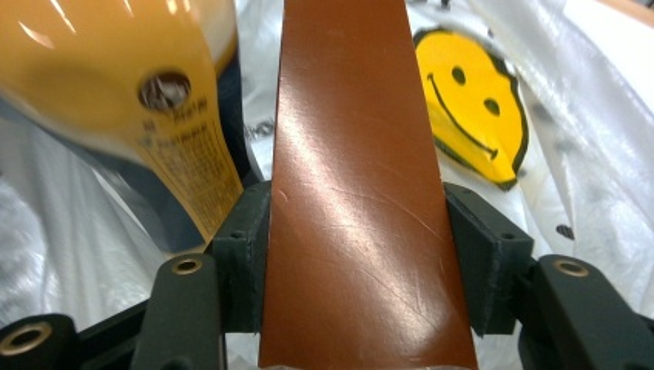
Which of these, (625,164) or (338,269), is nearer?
(338,269)

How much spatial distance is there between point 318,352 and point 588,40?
1.164 feet

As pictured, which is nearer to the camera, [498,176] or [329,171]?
[329,171]

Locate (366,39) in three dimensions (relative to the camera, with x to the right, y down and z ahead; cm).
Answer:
(1.6, -5.9, 13.5)

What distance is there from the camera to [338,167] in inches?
3.67

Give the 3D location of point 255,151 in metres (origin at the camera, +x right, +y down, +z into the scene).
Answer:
(-0.044, -0.020, 0.208)

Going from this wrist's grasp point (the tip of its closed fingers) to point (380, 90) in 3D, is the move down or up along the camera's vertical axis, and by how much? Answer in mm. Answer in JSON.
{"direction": "up", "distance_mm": 39}

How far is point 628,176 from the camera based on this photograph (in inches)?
8.05

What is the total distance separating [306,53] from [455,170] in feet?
0.392

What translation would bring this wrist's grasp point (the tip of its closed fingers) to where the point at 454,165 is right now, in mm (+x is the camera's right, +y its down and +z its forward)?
(68, -18, 89)

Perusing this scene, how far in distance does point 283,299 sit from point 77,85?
6.1cm

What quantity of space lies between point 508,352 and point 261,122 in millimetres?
182

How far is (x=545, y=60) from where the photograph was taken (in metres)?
0.271

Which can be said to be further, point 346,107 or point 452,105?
point 452,105

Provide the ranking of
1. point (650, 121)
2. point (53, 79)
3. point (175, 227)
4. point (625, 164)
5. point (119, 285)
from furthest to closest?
point (650, 121) > point (625, 164) > point (119, 285) > point (175, 227) > point (53, 79)

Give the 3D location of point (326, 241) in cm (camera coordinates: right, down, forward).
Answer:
(0.0, 1.4, 8.3)

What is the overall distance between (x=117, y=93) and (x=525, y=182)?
208mm

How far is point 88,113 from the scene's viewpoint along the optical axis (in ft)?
0.231

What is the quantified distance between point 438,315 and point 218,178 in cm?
7.7

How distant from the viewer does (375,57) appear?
0.127 meters

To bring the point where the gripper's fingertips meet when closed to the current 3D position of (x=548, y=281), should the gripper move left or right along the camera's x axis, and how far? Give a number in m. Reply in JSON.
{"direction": "right", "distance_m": 0.032}

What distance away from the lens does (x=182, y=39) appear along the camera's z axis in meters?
0.070

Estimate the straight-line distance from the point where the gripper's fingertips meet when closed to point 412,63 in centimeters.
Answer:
5.9

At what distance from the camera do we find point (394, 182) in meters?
0.092

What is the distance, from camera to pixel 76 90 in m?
0.066

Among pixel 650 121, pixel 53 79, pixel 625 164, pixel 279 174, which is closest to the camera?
pixel 53 79

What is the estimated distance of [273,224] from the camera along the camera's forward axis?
85 mm
